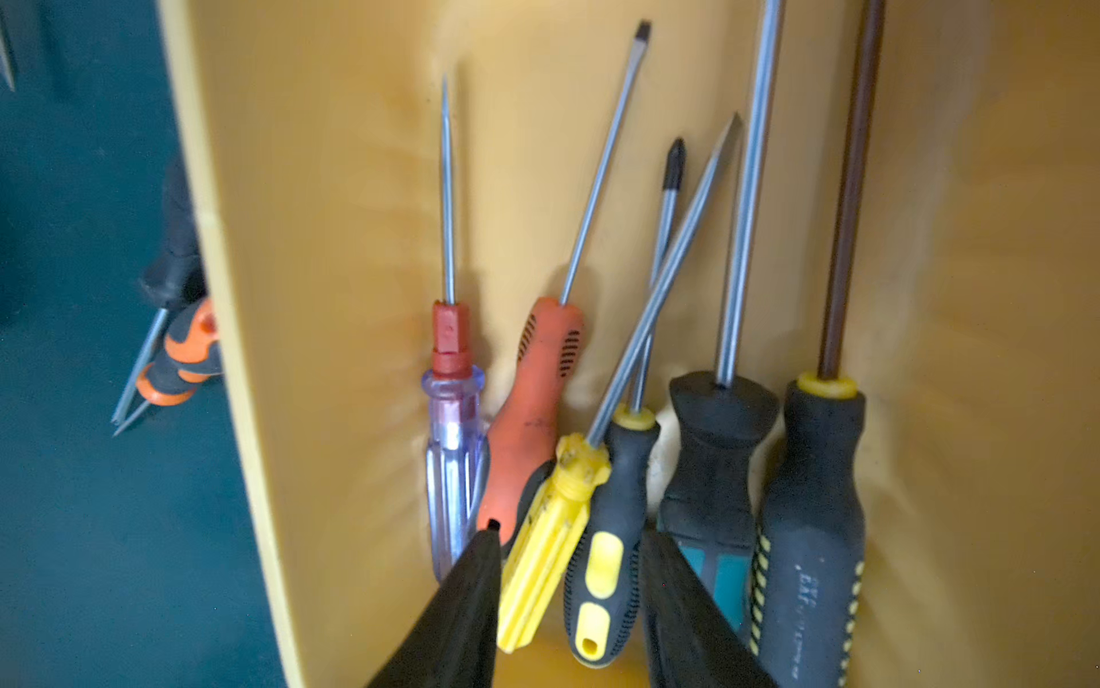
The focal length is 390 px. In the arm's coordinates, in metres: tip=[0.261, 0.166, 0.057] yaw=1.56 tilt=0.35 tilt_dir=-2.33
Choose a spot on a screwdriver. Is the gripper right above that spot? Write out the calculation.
Screwdriver: at (613, 534)
Spot straight below the gripper: (589, 502)
Gap right in the image ≈ 0.007 m
Gap up in the image ≈ -0.009 m
Image right, in the arm's axes = (cos(yaw), sin(yaw)) = (cos(1.56), sin(1.56)) = (0.011, 1.000)
Image up, in the arm's axes = (-sin(yaw), cos(yaw)) = (-1.000, 0.011)
Move = gap right × image right + gap up × image up = 0.007 × (0.011, 1.000) + (-0.009) × (-1.000, 0.011) = (0.009, 0.007) m
New position = tip + move = (0.261, 0.166) + (0.009, 0.007) = (0.270, 0.173) m
Distance to move = √(0.009² + 0.007²) = 0.011 m
Lined up (within 0.02 m)? 0.011 < 0.02, so yes
